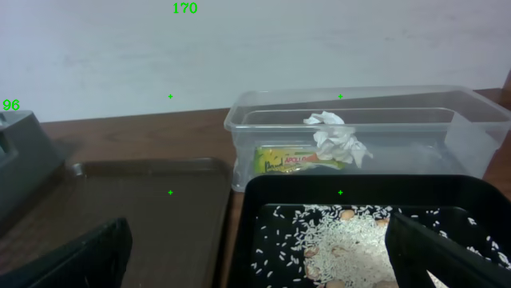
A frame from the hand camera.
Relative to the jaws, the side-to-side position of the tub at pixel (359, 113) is 6.1 inches right.
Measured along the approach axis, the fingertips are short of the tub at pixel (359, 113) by 11.5 inches.
